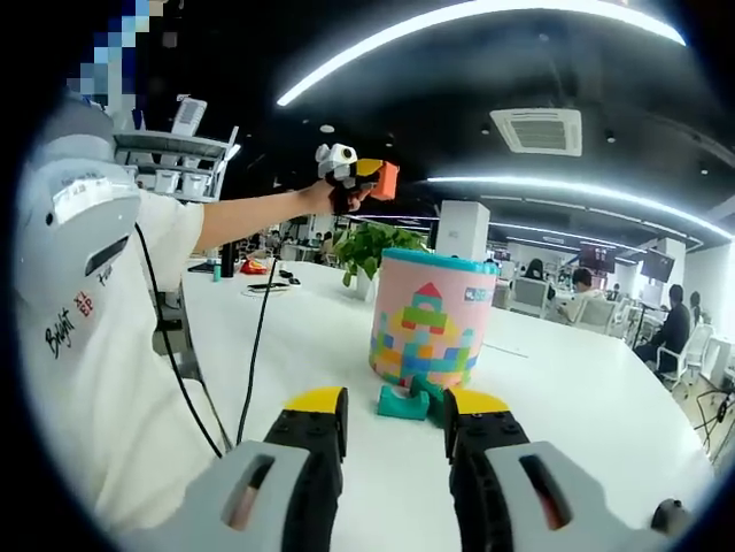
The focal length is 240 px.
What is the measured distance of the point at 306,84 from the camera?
1.836 metres

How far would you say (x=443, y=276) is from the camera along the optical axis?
0.316 m

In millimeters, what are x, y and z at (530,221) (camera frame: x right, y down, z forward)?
(3510, -1435, 5017)

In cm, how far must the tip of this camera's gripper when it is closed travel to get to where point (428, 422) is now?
18.6

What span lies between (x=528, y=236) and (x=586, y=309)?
401.9 centimetres

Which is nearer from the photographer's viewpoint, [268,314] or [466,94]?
[268,314]

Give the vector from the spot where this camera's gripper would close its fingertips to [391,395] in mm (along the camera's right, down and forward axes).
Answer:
(-5, 88, 150)

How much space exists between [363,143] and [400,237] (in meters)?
3.393

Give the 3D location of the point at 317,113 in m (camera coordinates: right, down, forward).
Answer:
(-0.957, -2.317, 2.660)

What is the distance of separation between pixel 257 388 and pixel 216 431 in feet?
0.337

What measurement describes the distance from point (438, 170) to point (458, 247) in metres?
2.133

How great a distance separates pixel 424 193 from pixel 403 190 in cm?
51.7

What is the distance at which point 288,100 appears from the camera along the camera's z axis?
2.123 metres

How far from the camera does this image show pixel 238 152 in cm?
380.1

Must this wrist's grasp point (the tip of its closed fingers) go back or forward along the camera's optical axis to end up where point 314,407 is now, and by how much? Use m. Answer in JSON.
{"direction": "back", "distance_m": 0.043}

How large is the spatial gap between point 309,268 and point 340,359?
135.3cm

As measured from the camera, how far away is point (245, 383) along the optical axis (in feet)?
0.882

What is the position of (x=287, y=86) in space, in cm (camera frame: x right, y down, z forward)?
(-118.7, -232.2, 201.1)

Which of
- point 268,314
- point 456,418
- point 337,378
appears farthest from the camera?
point 268,314

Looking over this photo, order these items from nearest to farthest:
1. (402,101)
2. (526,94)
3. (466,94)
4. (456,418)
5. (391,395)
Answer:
(456,418)
(391,395)
(526,94)
(466,94)
(402,101)

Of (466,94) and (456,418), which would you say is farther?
(466,94)

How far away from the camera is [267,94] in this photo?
2.126m

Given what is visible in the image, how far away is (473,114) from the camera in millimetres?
2186

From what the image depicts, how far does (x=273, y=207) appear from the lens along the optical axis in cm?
43.0

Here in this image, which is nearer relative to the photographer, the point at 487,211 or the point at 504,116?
the point at 504,116

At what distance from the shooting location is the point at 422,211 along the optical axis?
5815 millimetres

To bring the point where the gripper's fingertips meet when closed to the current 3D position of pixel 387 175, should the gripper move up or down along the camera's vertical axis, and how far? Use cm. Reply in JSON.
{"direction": "up", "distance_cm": 22.4}
